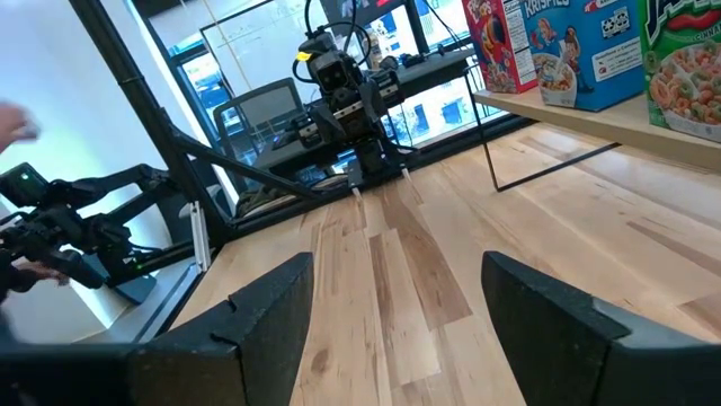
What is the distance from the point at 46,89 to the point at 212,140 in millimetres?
1286

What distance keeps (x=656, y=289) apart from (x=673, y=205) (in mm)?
129

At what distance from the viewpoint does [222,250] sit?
75.8cm

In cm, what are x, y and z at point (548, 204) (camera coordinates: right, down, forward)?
(22.4, 0.2, 45.4)

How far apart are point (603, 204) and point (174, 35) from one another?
389.4 centimetres

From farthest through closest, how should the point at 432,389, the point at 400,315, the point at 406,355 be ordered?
the point at 400,315 > the point at 406,355 > the point at 432,389

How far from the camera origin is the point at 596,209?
16.11 inches

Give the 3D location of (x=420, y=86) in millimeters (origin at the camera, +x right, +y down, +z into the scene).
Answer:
(162, -360, 1125)

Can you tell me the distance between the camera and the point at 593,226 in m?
0.385

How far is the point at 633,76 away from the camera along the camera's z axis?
248mm

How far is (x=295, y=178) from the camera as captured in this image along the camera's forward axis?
113.2cm

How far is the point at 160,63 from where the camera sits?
3.314 meters

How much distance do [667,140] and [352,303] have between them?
327mm

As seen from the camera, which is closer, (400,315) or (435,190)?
(400,315)

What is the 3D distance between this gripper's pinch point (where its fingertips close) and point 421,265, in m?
0.340

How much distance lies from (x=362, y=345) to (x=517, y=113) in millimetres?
275

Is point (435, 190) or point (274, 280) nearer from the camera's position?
point (274, 280)

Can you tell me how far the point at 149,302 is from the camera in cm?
312.2

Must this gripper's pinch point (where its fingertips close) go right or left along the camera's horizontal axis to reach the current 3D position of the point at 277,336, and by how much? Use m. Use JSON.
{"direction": "left", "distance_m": 0.030}

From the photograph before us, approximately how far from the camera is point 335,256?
54.7 cm

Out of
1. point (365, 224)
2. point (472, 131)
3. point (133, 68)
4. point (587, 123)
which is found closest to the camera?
point (587, 123)

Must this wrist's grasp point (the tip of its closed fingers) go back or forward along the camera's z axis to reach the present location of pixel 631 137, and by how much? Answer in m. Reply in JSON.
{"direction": "forward", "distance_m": 0.109}

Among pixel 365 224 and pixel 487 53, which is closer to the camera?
pixel 487 53

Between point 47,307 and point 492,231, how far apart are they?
344.2 centimetres

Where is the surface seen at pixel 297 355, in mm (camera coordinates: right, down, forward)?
(-17, 38, 91)

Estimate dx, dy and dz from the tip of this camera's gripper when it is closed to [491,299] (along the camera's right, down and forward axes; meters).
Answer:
(0.023, 0.007, -0.011)

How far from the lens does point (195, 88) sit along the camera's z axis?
3462mm
